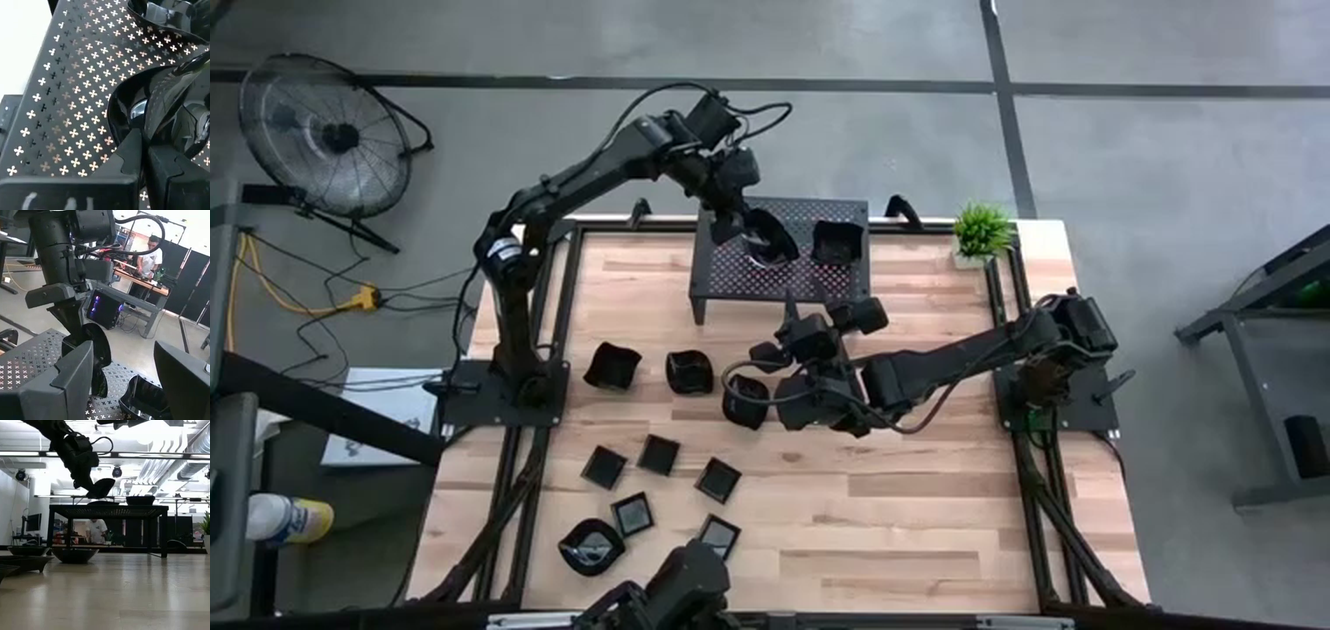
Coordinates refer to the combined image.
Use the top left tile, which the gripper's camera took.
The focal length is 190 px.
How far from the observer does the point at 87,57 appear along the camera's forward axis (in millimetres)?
192

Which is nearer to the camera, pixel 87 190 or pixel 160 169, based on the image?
pixel 87 190

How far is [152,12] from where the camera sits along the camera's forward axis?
19.5cm

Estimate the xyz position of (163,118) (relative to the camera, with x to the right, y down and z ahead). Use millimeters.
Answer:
(29, 7, 90)

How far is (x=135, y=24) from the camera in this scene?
0.678ft

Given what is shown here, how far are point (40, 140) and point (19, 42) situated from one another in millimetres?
1223

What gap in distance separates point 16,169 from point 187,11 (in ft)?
0.744

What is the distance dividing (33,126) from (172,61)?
0.151 m

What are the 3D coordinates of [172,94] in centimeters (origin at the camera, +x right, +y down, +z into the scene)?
(3.5, -0.5, 9.3)

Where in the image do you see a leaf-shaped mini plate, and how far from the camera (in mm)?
[184, 100], 95 mm

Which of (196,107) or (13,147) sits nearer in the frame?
(196,107)

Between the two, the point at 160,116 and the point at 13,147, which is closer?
the point at 160,116

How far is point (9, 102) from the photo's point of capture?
728 mm

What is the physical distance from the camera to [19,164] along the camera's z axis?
0.531ft

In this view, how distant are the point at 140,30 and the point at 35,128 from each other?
0.146m

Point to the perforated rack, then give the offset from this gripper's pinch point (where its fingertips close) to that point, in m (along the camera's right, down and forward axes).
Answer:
[73, 111], offset (-0.051, -0.014, 0.069)

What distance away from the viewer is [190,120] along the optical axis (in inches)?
3.94

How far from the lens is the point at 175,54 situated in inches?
7.77

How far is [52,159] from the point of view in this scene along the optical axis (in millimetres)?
164
